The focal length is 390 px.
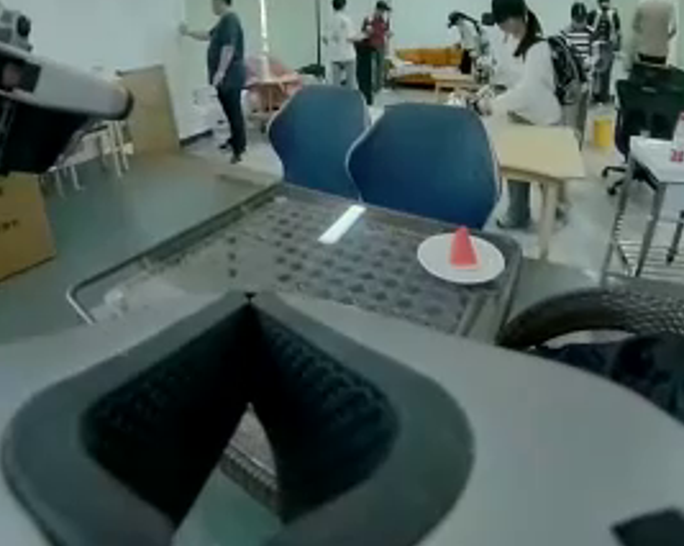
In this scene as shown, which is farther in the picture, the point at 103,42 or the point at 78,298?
the point at 103,42

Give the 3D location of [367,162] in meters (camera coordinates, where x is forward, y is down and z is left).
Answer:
(1.171, -0.328, -0.085)

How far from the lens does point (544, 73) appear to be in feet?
6.247

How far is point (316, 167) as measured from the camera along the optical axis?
4.697 feet

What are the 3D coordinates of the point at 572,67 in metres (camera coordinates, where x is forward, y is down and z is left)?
(1.946, -1.046, -1.405)

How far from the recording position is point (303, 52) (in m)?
5.531

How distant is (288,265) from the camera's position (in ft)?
2.500

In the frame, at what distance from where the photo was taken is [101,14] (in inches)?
98.50

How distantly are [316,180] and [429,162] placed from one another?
504 millimetres

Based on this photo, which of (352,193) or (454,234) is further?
(352,193)

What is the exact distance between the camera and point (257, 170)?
3.221m

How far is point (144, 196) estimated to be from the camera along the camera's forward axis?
8.301 ft

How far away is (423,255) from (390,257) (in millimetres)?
66

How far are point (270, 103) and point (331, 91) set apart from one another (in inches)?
128.78

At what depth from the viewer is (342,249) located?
812 mm

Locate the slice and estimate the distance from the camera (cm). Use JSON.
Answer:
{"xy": [459, 249], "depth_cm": 72.7}

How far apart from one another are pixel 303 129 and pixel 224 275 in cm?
88.1

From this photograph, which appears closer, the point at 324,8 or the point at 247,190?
the point at 247,190
